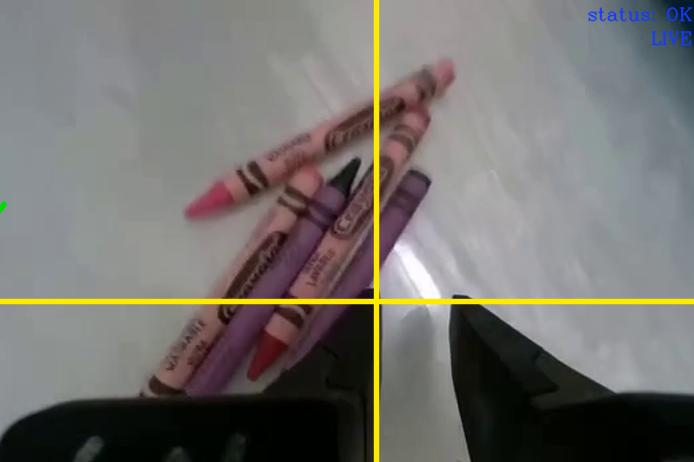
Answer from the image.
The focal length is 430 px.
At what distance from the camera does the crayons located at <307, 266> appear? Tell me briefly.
The camera is 126mm from the crayons located at <307, 266>.
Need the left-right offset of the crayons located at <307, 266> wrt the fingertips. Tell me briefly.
Roughly 31mm left for the crayons located at <307, 266>.
